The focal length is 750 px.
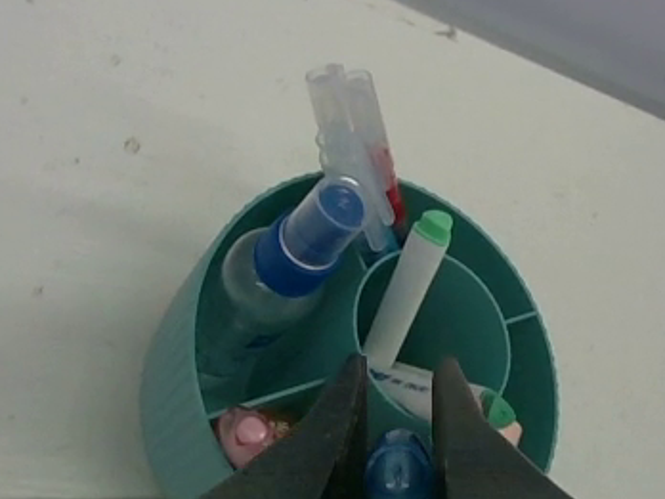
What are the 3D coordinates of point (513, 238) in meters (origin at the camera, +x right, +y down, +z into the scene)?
(0.111, -0.007, 0.448)

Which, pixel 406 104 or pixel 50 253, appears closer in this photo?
pixel 50 253

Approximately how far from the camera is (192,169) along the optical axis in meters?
0.37

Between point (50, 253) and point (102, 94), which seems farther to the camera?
point (102, 94)

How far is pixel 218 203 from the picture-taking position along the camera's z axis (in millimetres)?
367

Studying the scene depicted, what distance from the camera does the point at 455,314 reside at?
10.41 inches

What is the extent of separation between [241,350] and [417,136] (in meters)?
0.24

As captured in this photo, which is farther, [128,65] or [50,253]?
[128,65]

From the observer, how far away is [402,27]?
48.2 cm

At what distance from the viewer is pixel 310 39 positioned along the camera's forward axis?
44.0cm

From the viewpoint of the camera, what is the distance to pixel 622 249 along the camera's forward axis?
19.35 inches

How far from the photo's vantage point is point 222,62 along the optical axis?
40.5cm

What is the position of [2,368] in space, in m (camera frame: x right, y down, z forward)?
(-0.122, 0.045, 0.296)

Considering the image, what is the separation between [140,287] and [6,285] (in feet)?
0.17

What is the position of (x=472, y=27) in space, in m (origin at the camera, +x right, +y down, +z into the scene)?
(0.100, -0.156, 0.525)

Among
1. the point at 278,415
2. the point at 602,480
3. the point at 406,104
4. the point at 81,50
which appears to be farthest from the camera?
the point at 406,104

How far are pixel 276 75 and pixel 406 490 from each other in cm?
32.0

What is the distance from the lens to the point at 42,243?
323 mm

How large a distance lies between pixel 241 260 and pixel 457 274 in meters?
0.08

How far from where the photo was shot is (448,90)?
47.6 centimetres

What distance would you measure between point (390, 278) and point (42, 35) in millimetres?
217

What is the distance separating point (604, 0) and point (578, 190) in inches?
5.91

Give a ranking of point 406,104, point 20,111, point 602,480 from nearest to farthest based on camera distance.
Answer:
point 20,111 → point 602,480 → point 406,104
